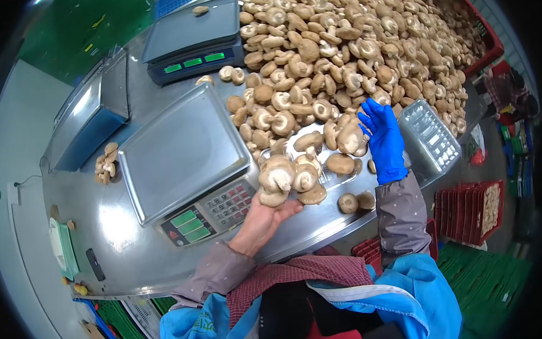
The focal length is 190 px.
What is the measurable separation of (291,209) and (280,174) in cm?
9.4

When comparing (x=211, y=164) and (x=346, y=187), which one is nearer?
(x=211, y=164)

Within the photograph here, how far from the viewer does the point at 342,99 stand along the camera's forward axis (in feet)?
1.45

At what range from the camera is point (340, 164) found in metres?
0.32

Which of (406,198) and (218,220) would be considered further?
(218,220)

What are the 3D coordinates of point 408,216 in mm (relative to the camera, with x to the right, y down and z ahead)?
(240, 81, 251)

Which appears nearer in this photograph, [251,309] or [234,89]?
[251,309]

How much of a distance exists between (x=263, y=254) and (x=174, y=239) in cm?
24.7

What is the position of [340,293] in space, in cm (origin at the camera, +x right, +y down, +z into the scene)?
(7.6, 13.3, 15.8)

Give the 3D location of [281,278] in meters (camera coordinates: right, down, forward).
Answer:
(0.018, 0.164, 0.246)

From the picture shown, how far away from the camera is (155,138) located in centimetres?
41.4

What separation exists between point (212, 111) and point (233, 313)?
402 mm

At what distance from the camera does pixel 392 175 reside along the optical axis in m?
0.27

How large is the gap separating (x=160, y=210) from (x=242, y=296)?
0.29m

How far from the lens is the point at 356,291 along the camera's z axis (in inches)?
5.67

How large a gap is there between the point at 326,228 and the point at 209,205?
0.31 metres

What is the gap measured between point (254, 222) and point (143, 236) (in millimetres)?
477

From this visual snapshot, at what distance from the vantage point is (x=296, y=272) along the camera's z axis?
0.852 feet

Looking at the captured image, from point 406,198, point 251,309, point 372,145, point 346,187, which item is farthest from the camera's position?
point 346,187

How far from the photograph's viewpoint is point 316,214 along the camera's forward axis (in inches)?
18.64

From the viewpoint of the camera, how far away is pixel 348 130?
0.31 m

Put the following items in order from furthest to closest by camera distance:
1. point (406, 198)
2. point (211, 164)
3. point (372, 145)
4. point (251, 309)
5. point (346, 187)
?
point (346, 187) → point (211, 164) → point (372, 145) → point (406, 198) → point (251, 309)

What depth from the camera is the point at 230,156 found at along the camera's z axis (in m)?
0.39
